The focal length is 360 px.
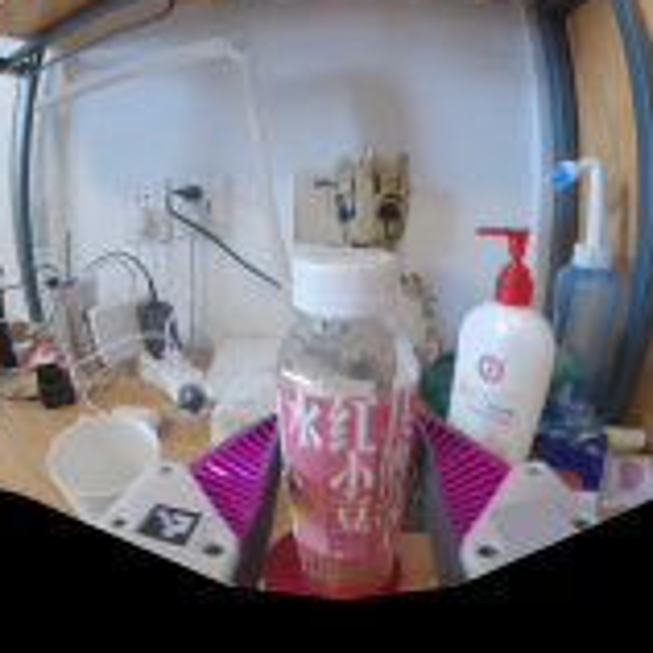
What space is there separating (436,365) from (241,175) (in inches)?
12.76

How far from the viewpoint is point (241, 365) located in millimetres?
411

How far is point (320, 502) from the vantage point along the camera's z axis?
0.410 ft

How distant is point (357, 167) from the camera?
0.855ft

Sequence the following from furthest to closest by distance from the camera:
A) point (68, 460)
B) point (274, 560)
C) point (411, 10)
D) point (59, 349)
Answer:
point (59, 349) > point (411, 10) > point (274, 560) > point (68, 460)

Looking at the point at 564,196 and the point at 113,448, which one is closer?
the point at 113,448

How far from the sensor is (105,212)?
0.46 meters

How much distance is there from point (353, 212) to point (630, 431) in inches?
12.76

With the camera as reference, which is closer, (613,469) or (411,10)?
(613,469)

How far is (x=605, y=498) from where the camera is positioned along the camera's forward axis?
185 millimetres

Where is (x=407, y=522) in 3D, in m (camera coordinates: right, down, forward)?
(0.054, 0.142, 0.224)

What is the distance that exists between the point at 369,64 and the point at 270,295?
1.069ft

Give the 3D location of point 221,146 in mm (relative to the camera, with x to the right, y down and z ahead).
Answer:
(-139, -225, 408)

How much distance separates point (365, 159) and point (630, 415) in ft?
1.16

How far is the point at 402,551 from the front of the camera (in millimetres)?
201

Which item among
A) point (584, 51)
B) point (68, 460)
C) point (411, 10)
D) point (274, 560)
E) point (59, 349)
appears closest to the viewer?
point (68, 460)

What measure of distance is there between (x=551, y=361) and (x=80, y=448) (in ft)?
1.03

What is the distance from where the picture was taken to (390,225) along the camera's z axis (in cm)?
27.4

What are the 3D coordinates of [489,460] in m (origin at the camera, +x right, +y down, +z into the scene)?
(0.053, 0.047, 0.107)

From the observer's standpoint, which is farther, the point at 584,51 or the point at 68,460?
the point at 584,51

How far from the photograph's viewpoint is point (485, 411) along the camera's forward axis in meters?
0.24

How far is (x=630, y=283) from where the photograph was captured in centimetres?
23.7

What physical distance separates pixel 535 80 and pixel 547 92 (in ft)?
0.10
